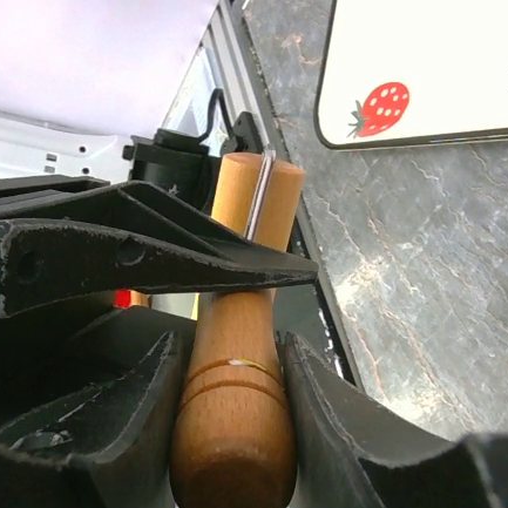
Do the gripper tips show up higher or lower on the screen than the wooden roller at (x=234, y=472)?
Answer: Higher.
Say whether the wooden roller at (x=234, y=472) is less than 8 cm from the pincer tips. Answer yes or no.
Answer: Yes.
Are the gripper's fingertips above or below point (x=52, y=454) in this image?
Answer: Above.
